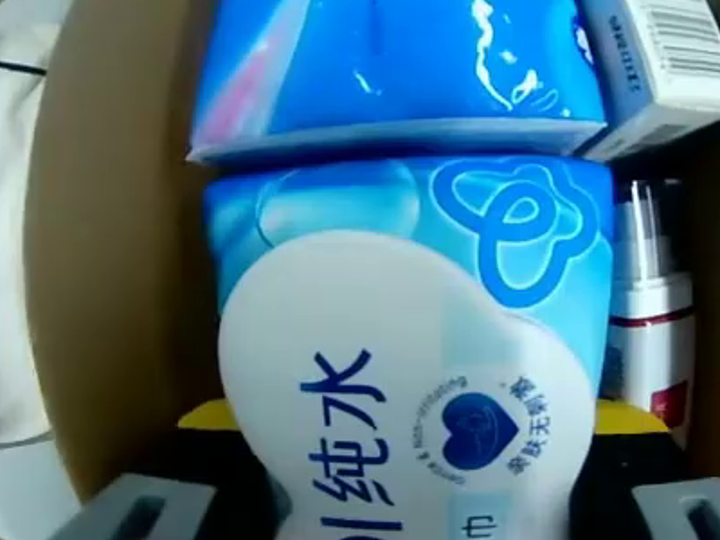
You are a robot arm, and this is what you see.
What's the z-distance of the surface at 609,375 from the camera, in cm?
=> Looks like 9.0 centimeters.
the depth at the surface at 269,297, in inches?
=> Looks like 2.8 inches.
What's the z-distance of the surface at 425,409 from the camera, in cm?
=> The depth is 6.3 centimeters.
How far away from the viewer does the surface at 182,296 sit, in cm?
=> It's roughly 9.5 centimeters from the lens.
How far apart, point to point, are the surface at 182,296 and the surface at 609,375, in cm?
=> My estimate is 12.2 centimeters.
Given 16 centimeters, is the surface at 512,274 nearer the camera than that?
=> Yes.
